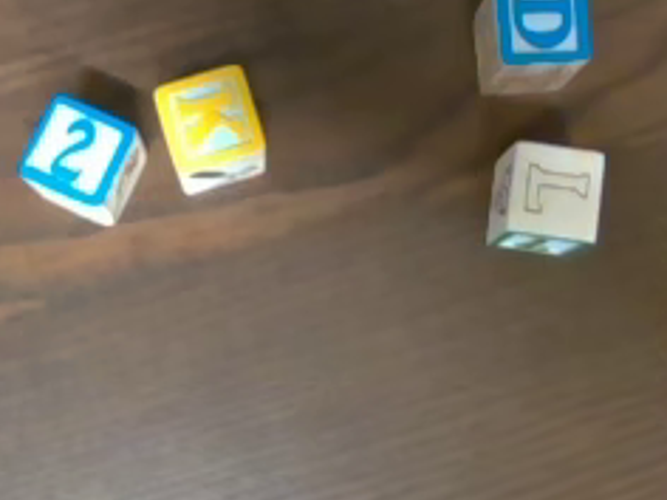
If the white-faced cube at (x=83, y=159) were shoved straight away from the yellow-faced cube at (x=202, y=105), which way would it slide in the camera's view, left or right?
Left
In image coordinates where x increases rightward, what sign, positive or negative, does the horizontal displacement from the yellow-faced cube at (x=202, y=105) to the white-faced cube at (x=83, y=159) have?
Negative
